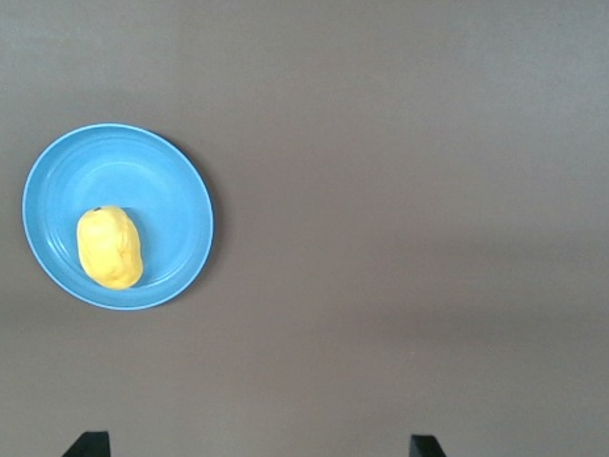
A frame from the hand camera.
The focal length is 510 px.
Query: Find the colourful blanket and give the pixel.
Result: This photo doesn't show any colourful blanket.
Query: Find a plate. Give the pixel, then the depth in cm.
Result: [171, 195], 54.3 cm
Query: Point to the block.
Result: No block in view, so I can't say.
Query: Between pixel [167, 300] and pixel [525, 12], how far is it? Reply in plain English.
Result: About 47.4 cm apart.
